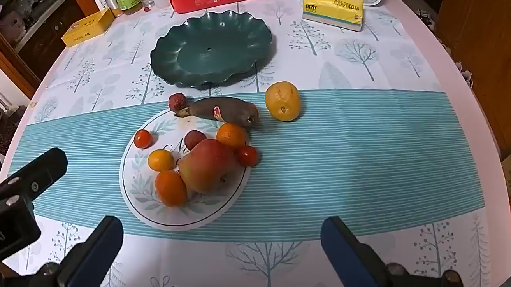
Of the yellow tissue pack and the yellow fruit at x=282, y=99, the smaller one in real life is the yellow fruit.
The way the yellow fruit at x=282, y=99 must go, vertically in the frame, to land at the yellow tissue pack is up.
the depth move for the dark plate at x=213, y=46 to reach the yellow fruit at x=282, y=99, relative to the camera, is closer
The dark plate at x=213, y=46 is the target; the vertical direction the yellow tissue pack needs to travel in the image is down.
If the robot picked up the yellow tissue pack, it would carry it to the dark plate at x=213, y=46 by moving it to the left in the frame.
